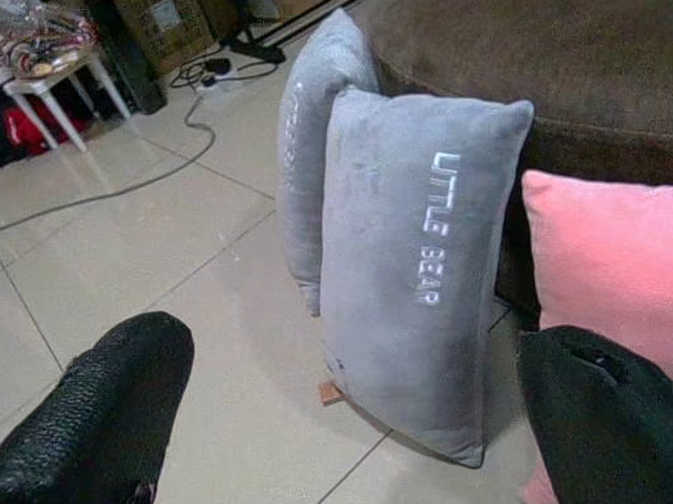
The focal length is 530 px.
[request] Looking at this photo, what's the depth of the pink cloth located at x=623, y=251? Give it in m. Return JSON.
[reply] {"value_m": 0.384}
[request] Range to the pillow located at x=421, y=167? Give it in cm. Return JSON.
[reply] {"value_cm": 48.8}
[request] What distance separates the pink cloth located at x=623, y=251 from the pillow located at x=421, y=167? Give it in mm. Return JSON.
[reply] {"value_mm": 186}
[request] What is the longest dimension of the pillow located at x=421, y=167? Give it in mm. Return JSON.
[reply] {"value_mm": 384}
